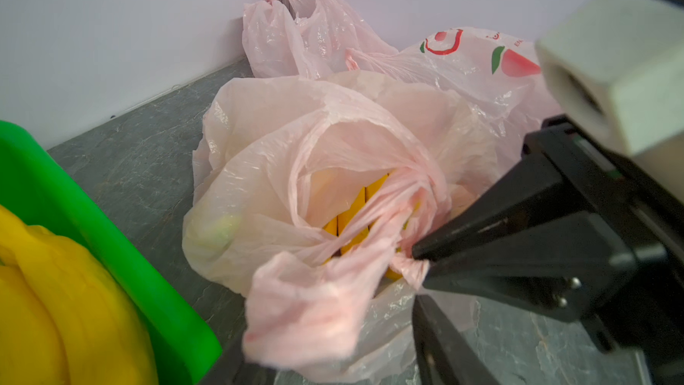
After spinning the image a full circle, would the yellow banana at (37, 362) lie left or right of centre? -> left
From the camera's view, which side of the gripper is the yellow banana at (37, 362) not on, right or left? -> right
